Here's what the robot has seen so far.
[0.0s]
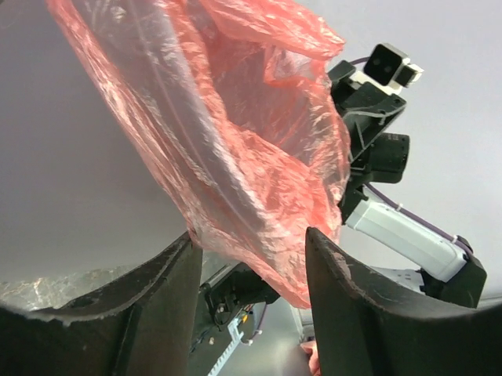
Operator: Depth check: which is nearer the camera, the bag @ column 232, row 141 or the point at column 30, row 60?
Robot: bag @ column 232, row 141
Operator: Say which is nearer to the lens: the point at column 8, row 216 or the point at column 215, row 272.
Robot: point at column 8, row 216
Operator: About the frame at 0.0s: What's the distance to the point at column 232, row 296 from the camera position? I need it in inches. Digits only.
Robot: 24.4
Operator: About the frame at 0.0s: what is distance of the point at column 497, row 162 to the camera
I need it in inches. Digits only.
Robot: 29.0
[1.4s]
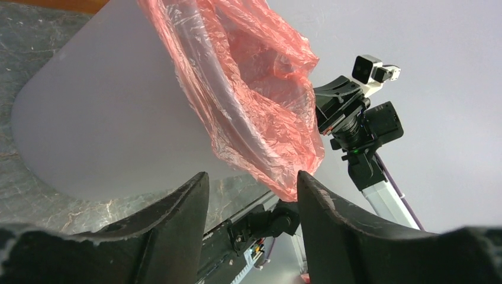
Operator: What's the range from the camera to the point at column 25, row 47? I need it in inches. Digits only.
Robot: 12.3
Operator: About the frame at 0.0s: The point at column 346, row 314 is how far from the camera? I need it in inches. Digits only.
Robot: 2.9
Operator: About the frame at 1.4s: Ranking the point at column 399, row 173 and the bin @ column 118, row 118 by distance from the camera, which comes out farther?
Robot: point at column 399, row 173
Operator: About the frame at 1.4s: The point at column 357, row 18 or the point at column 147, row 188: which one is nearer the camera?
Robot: point at column 147, row 188
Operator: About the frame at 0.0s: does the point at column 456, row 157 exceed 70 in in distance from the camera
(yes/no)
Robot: no
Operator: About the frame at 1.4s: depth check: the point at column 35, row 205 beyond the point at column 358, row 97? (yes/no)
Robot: no
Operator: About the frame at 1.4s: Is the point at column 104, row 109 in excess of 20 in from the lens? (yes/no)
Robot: no
